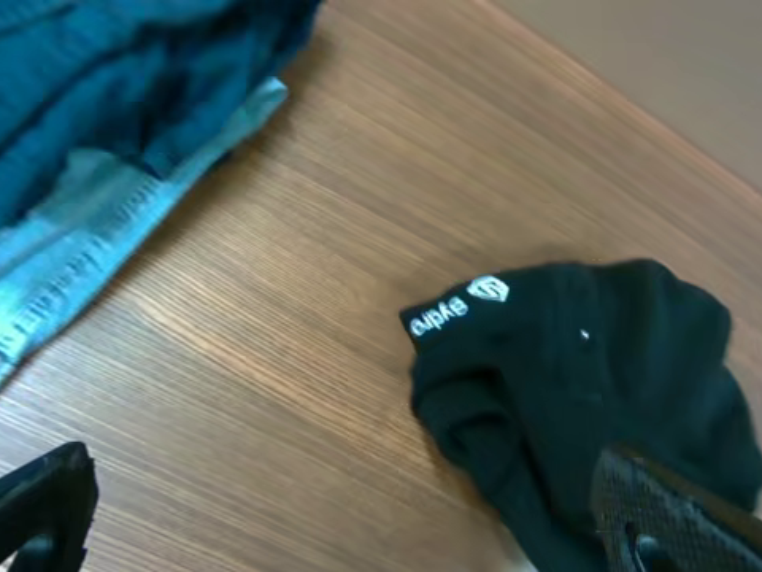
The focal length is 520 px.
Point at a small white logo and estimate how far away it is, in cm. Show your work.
Pixel: (451, 309)
Edge pixels: (411, 332), (462, 302)
Apparent size = √((462 − 411)² + (332 − 302)²) = 59 px
Actual size ≈ 3.8 cm
Depth = focal length × actual size ÷ apparent size = 520 × 3.8 ÷ 59 = 33.5 cm
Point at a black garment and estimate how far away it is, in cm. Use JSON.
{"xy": [567, 364], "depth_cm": 33.5}
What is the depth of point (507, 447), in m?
0.312
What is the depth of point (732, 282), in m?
0.437
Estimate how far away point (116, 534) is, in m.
0.264
